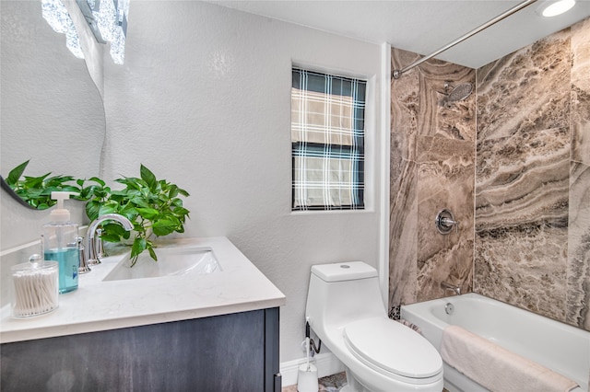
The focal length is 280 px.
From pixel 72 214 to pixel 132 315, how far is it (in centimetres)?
76

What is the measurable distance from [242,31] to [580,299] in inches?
104

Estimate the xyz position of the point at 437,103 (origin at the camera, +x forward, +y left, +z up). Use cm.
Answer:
(222, -113, 74)

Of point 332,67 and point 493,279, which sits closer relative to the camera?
point 332,67

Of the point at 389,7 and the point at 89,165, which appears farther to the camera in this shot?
the point at 389,7

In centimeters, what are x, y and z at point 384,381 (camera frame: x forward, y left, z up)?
(118, -38, -79)

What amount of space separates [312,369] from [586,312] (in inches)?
67.1

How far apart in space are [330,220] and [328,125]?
0.68 m

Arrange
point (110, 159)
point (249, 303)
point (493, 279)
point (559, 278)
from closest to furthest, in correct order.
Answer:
point (249, 303), point (110, 159), point (559, 278), point (493, 279)

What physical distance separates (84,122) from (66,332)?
2.97 ft

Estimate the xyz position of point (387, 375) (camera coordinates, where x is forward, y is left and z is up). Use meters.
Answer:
(1.18, -0.39, -0.76)

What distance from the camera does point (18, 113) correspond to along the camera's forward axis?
74 cm

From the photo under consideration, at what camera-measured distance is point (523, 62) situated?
6.73 feet

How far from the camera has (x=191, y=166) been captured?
156 centimetres

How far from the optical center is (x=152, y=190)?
124 cm

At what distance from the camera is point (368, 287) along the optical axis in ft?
5.69

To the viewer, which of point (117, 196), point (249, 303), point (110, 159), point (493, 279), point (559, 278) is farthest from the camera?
point (493, 279)

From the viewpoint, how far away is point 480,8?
5.37 ft

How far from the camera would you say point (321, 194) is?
77.5 inches

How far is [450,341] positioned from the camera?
1.62 m

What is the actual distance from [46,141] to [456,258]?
2644 mm

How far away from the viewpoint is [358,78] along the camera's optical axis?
204 centimetres
